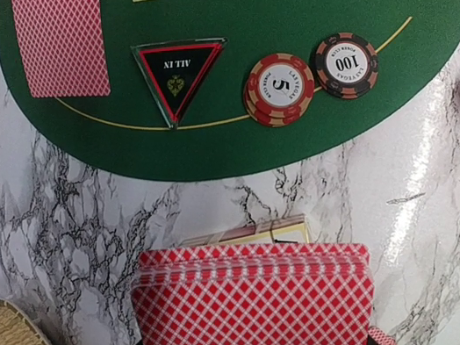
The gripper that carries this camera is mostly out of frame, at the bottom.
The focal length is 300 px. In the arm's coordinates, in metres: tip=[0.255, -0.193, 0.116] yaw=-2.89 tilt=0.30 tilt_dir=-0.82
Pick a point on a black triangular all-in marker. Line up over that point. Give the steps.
Black triangular all-in marker: pixel (178, 72)
Going straight down, the gripper lands at: (279, 241)
Gap right in the picture ≈ -0.064 m
Gap up in the picture ≈ 0.115 m
Picture right, in the arm's axes = (cos(yaw), sin(yaw)) = (cos(-2.89), sin(-2.89)) = (-0.969, -0.249)
Picture up, in the arm's axes = (-sin(yaw), cos(yaw)) = (0.249, -0.969)
Move = gap right × picture right + gap up × picture up = -0.064 × (-0.969, -0.249) + 0.115 × (0.249, -0.969) = (0.091, -0.095) m
Target = tip + move = (0.255, -0.193) + (0.091, -0.095) = (0.346, -0.288) m
Length of the move = √(0.091² + (-0.095)²) = 0.132 m
Lined up before the move (within 0.02 m)? 0.132 ≥ 0.02, so no
